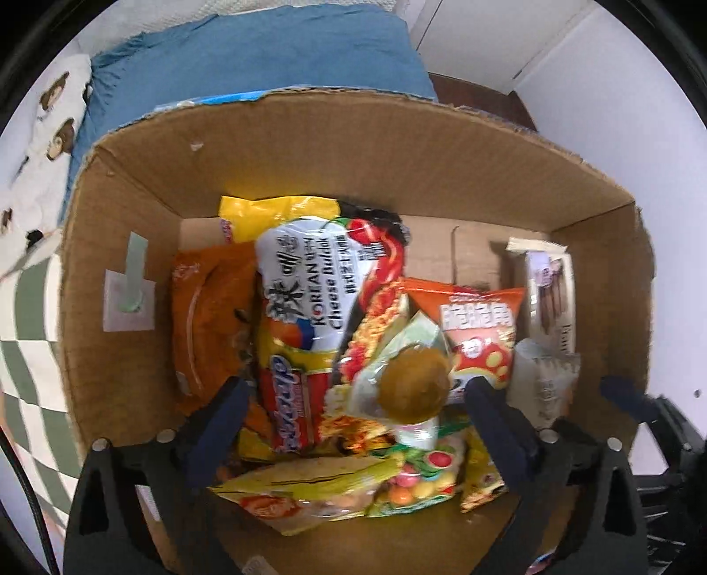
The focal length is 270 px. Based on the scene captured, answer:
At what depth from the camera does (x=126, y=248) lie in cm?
9.8

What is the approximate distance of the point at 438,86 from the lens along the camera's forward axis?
46.51 inches

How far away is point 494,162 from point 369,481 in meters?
0.159

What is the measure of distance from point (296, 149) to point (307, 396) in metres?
0.115

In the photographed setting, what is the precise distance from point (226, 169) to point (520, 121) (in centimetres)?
206.4

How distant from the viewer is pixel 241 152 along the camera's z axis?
0.097 meters

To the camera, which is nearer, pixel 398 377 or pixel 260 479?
pixel 260 479

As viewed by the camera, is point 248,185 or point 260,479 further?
point 248,185

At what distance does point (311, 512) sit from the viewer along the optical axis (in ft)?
0.327

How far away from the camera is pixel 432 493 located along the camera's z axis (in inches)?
5.86

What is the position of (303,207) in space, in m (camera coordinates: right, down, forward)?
(-0.030, -0.053, 0.145)

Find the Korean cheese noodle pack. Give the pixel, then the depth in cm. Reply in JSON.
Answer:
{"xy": [318, 288], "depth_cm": 13.8}

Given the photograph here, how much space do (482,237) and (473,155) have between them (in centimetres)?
9.6

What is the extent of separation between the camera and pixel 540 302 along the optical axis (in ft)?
0.537

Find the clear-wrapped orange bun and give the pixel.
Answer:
[413, 389]

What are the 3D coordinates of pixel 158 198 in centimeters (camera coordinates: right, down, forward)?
(-11.5, -6.0, 11.9)

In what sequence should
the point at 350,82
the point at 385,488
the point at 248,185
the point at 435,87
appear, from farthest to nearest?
the point at 435,87, the point at 350,82, the point at 385,488, the point at 248,185

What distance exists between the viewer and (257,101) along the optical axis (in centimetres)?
6.9

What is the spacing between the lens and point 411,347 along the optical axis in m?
0.137
